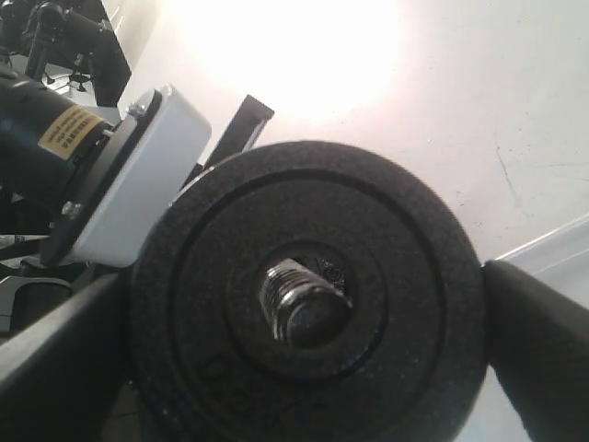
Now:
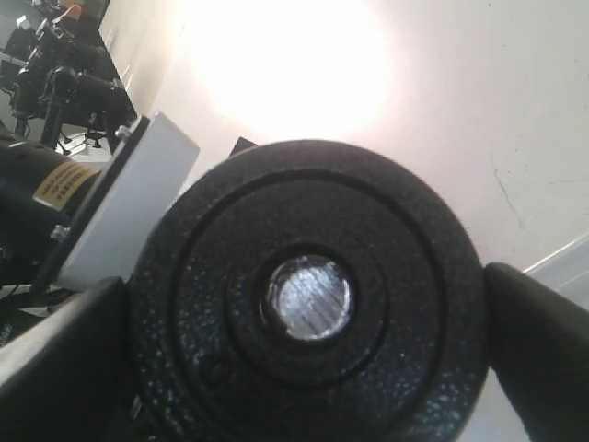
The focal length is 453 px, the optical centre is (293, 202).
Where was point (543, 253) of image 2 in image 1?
[536, 233]
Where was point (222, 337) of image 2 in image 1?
moved
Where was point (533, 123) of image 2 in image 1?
[540, 103]
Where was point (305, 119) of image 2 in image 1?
[305, 80]
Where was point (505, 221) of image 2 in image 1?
[502, 199]
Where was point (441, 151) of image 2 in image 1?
[444, 124]
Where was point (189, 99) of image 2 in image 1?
[182, 49]
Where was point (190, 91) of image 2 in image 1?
[185, 40]
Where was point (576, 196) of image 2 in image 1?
[575, 179]
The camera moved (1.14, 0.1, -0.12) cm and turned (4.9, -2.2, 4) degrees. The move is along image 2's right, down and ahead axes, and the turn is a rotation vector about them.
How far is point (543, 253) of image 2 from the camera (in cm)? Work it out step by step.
In image 1: (536, 233)
Lens distortion: small
Without the rotation = (536, 233) rotated by (-4.9, 2.2, -4) degrees = (564, 255)
Disparity in x = 564 - 543 = 21 px
Pixels from centre = 564 - 293 = 271 px
Depth = (focal length * move right - pixels from centre * move ahead) / disparity = (453 * 1.14 - 271 * (-0.12)) / 21 = (516.42 - (-32.52)) / 21 = 548.94 / 21 = 26.1 cm
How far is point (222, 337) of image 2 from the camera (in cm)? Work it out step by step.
In image 1: it moved, so can't triangulate
Estimated depth ≈ 9.6 cm
